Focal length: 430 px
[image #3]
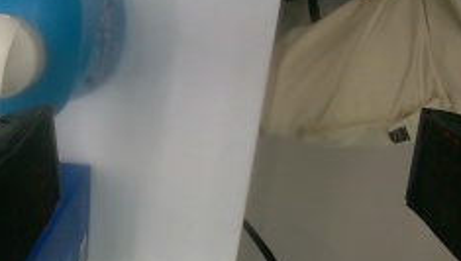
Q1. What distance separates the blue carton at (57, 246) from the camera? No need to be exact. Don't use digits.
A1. Eleven inches.

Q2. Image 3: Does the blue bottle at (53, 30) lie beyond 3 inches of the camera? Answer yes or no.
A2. Yes.

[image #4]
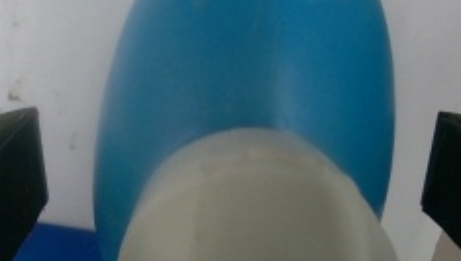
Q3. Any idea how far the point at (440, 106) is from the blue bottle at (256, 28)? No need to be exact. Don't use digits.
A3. Eight inches.

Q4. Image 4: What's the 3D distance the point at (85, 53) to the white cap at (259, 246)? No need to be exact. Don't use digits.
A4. Eight inches.

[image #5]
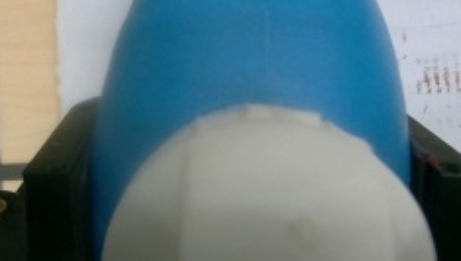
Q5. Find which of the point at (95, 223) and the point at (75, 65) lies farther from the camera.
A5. The point at (75, 65).

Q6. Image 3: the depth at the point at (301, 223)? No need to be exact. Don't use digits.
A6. Forty-five inches.

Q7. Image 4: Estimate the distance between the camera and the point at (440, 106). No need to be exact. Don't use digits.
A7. Nine inches.

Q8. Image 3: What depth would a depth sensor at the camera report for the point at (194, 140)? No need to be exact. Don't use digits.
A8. Fourteen inches.

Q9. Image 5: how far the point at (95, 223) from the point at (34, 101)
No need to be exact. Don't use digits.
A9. Nineteen inches.

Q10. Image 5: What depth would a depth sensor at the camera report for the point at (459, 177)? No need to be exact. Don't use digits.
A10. Three inches.

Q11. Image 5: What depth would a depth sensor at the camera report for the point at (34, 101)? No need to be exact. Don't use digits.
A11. Twenty inches.

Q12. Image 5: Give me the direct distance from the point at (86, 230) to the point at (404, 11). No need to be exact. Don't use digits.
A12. Nineteen inches.

